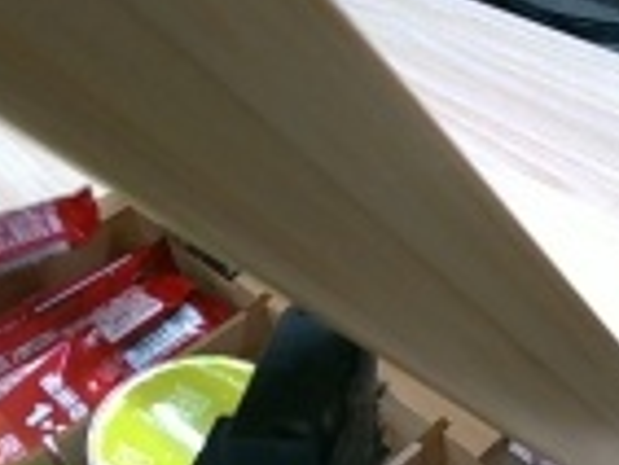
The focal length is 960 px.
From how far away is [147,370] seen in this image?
0.26m

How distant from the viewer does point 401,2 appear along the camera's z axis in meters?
0.58

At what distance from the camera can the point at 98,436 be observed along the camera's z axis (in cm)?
23.9

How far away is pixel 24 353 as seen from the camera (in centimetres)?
28.0

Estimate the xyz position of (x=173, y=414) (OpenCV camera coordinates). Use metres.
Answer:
(-0.033, 0.046, 0.244)

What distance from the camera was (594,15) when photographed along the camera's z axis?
1806 millimetres

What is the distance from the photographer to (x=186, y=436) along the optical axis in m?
0.24

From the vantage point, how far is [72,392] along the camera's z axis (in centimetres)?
25.6

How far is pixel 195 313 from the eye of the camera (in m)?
0.28

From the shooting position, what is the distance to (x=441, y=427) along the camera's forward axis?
8.99 inches

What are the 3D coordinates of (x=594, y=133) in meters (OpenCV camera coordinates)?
(0.138, -0.048, 0.449)
